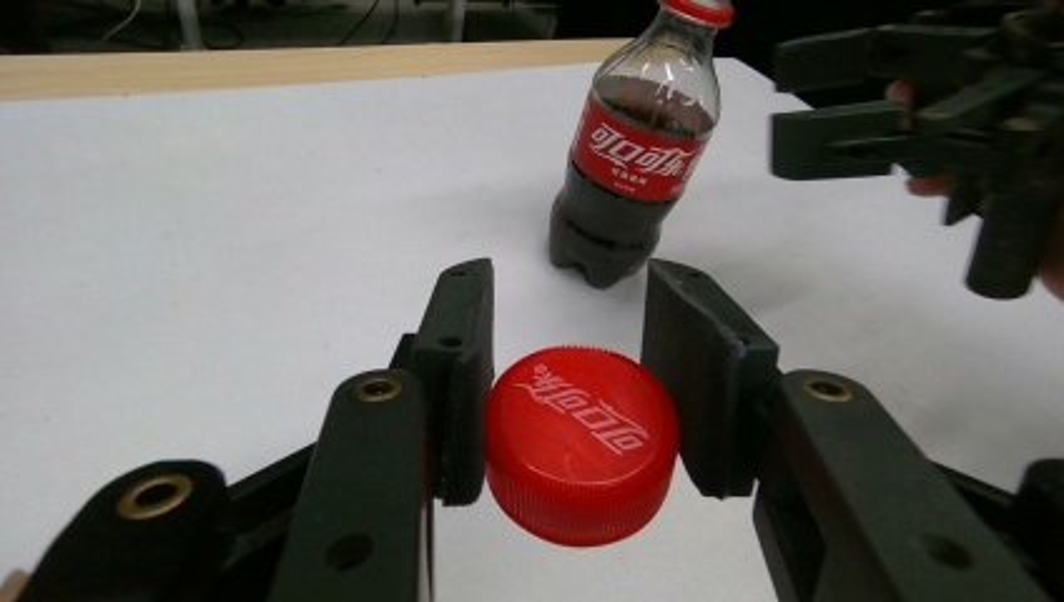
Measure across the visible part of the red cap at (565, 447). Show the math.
Physical span ≈ 2.9 cm
Edge pixels: (488, 447), (676, 447)
Span in pixels = 676 − 488 = 188 px
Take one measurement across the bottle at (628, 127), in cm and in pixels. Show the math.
Physical span ≈ 5.6 cm
Edge pixels: (585, 107), (696, 160)
Span in pixels = √((696 − 585)² + (160 − 107)²) = 123 px
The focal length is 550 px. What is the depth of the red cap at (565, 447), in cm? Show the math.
Distance = focal length × physical span ÷ span in pixels = 550 × 2.9 ÷ 188 = 8.5 cm
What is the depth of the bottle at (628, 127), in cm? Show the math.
Distance = focal length × physical span ÷ span in pixels = 550 × 5.6 ÷ 123 = 25.0 cm
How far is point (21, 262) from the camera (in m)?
0.24
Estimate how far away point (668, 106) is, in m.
0.23
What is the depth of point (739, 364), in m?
0.08
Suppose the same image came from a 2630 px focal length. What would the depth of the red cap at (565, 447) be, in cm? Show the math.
Distance = focal length × physical span ÷ span in pixels = 2630 × 2.9 ÷ 188 = 40.6 cm
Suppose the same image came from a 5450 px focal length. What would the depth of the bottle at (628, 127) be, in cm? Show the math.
Distance = focal length × physical span ÷ span in pixels = 5450 × 5.6 ÷ 123 = 248.1 cm
